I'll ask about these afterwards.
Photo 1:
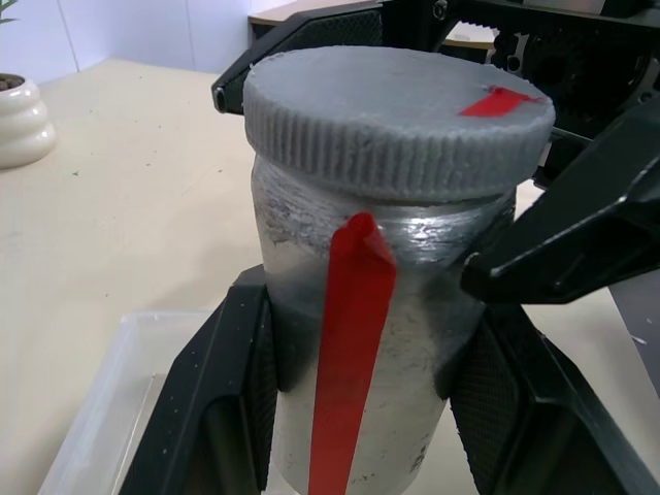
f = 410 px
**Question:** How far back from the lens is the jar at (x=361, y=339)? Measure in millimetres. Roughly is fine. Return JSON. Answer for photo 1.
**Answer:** {"answer_mm": 64}

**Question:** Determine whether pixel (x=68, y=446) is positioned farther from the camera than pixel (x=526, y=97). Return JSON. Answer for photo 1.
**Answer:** {"answer": true}

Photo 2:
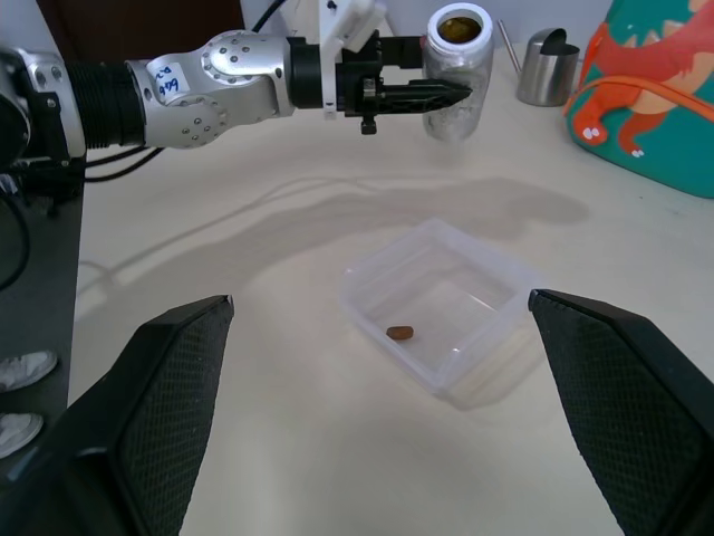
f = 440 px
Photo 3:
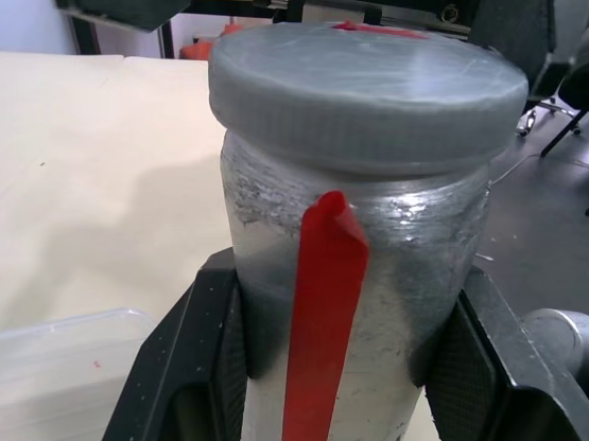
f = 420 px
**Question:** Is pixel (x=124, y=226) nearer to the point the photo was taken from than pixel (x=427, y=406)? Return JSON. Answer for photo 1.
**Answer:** {"answer": false}

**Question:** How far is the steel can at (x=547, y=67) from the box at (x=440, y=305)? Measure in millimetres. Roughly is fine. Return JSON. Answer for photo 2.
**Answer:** {"answer_mm": 453}

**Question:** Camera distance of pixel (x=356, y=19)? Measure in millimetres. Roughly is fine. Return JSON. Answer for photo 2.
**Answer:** {"answer_mm": 291}

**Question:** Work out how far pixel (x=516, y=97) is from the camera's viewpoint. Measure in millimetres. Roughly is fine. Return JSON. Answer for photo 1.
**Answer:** {"answer_mm": 65}

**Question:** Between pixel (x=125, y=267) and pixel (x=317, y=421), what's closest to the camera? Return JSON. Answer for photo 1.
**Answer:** {"answer": "pixel (x=317, y=421)"}

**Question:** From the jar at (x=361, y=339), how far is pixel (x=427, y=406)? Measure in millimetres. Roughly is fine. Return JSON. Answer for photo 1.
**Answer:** {"answer_mm": 27}

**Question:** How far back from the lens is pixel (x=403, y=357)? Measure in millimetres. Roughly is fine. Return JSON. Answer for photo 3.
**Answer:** {"answer_mm": 70}

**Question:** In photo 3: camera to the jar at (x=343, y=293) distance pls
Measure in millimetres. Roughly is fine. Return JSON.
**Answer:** {"answer_mm": 61}

